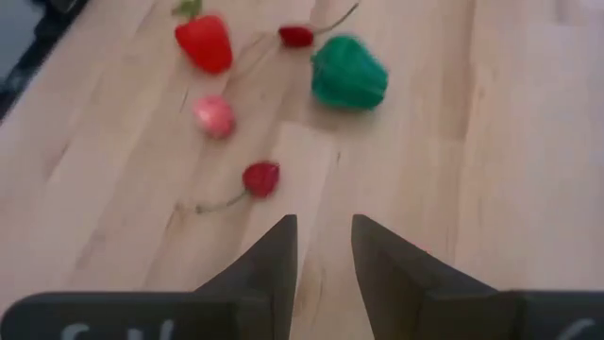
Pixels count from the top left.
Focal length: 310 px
lens-to-strawberry distance:
22.0cm
grip width for the green pepper:
5.2cm
the green pepper distance from lens:
19.7cm
